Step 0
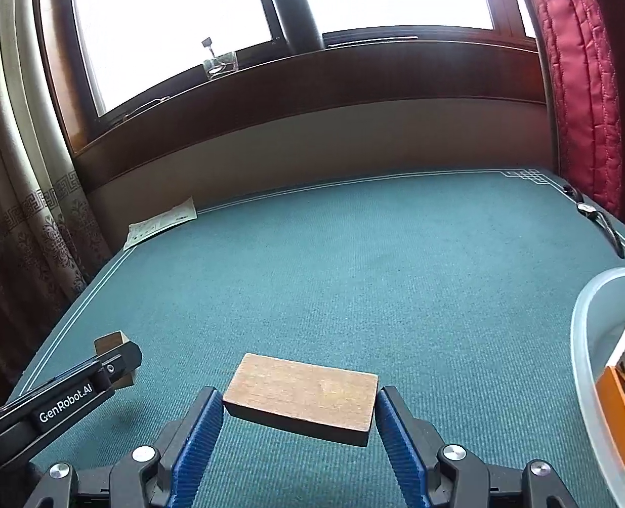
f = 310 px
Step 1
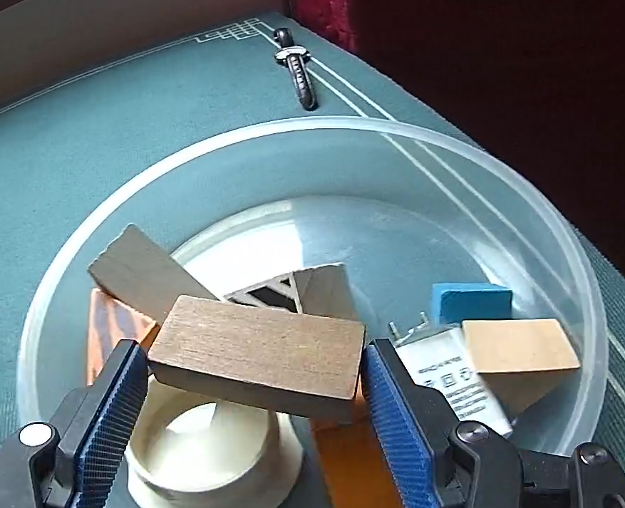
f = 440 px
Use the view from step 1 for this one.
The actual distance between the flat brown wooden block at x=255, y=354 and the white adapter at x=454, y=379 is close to 2.6 in.
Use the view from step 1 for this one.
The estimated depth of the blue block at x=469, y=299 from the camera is 6.4 in.
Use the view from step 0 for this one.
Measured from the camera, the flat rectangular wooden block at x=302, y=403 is 4.2 in away.
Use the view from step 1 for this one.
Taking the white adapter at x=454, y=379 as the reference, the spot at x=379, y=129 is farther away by 3.7 in.
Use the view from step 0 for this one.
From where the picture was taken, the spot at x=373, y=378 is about 4.4 in away.
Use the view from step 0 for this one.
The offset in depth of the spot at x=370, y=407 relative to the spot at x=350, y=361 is -3.6 in.
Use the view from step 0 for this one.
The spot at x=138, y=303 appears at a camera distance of 12.6 in.
